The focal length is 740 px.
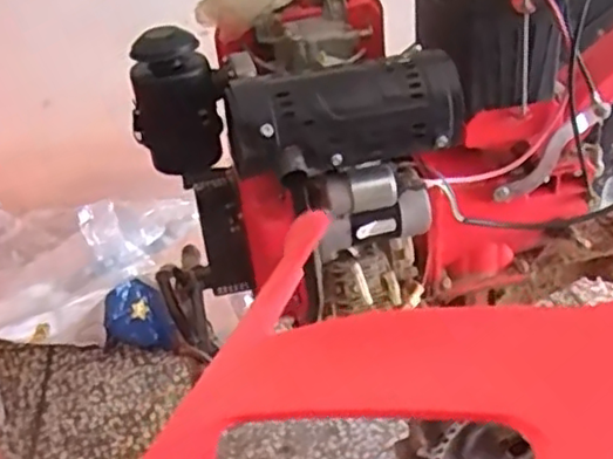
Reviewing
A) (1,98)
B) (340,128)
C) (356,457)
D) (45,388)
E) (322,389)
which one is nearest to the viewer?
(322,389)

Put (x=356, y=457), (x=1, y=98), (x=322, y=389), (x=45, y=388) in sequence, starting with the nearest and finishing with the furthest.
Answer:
1. (x=322, y=389)
2. (x=356, y=457)
3. (x=45, y=388)
4. (x=1, y=98)

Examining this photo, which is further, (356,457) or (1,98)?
(1,98)

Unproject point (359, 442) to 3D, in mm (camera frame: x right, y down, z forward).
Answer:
(98, 398, 1385)

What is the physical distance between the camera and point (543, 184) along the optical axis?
42.01 inches

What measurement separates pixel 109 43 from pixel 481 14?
3.716ft

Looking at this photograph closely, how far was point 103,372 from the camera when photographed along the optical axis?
1.568 m

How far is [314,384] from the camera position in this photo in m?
0.341

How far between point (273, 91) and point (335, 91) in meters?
0.075

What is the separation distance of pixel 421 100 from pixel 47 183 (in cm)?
119.6

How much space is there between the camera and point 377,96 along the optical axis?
84.0 cm

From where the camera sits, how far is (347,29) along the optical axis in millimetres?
984

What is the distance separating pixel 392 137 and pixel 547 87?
264 millimetres

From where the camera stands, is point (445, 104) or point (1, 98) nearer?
point (445, 104)

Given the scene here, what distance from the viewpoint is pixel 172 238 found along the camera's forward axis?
5.955 ft

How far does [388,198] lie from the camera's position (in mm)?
908

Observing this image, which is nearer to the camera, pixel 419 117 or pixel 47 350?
pixel 419 117

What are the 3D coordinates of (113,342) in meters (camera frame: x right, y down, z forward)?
(-0.426, 0.249, 1.610)

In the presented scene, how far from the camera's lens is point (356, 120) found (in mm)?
816

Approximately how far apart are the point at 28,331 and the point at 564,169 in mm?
980

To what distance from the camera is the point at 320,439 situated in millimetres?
1396

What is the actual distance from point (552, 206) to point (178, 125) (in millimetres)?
557

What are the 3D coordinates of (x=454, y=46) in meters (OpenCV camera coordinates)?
(0.190, -0.236, 0.957)
